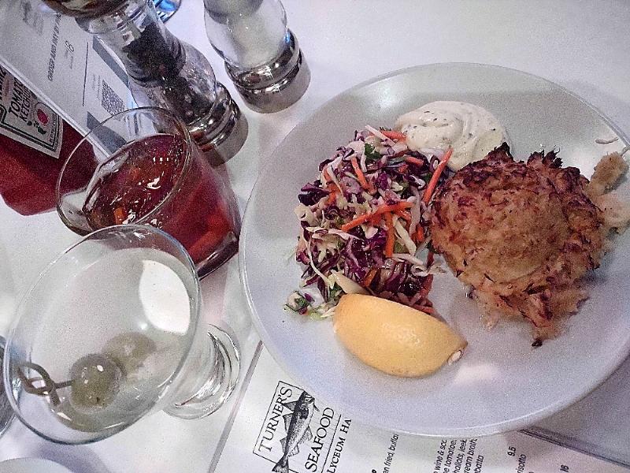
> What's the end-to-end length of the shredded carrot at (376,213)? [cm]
~3.8 cm.
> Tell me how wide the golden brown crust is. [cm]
~8.2 cm.
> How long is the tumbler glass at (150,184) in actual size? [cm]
~9.5 cm.
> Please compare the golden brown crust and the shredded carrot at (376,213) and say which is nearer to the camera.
The golden brown crust.
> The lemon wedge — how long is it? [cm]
~5.9 cm.
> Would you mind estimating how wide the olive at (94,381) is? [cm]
~2.5 cm.
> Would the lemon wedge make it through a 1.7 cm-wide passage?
No.
